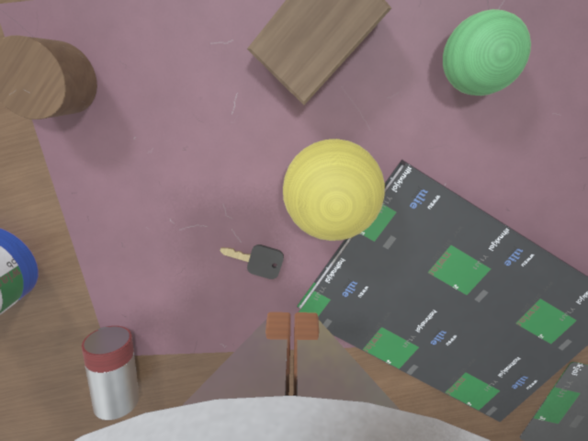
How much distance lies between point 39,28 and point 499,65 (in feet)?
0.808

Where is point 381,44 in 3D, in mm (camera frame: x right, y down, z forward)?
(49, -98, 208)

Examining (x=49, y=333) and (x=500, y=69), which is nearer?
(x=500, y=69)

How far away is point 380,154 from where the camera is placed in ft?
0.756

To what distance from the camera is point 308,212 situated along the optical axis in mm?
190

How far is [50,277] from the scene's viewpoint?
0.274 metres

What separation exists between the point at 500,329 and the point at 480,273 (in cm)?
4.9

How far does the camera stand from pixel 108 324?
0.287 m

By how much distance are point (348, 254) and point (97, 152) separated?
0.569 ft

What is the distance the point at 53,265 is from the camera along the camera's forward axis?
27.0cm

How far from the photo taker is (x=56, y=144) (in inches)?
9.31

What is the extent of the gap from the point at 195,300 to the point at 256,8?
197 millimetres

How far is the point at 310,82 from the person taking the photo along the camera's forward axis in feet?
0.618

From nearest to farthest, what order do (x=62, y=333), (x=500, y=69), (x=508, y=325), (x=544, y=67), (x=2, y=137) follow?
(x=500, y=69) < (x=544, y=67) < (x=2, y=137) < (x=508, y=325) < (x=62, y=333)

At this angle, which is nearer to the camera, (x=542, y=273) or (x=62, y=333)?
(x=542, y=273)

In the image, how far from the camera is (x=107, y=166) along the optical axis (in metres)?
0.240

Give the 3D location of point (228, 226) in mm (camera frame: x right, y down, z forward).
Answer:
(-45, 4, 252)

